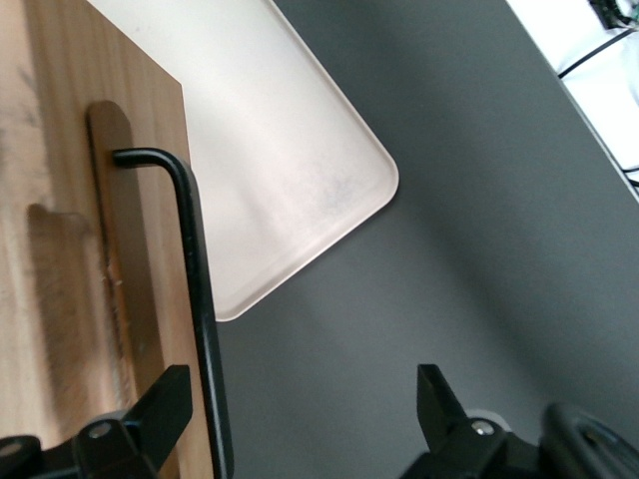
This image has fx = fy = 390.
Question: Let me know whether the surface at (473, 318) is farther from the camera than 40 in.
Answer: no

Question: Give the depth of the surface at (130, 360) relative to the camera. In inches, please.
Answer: 6.0

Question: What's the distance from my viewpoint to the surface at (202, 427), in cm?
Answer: 18.2

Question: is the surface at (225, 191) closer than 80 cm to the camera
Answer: yes

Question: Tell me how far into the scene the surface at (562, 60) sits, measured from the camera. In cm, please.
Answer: 40.2

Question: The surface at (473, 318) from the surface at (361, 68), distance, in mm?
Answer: 297

